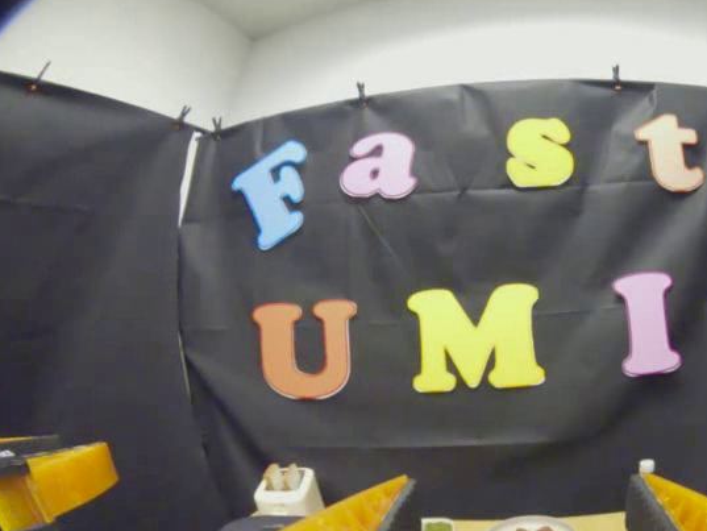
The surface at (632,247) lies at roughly 981mm from the camera.
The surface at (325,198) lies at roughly 1279mm from the camera.
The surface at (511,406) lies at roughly 1007mm from the camera.
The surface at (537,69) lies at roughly 1236mm from the camera.
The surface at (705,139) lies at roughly 956mm from the camera.
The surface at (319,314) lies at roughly 1212mm from the camera.
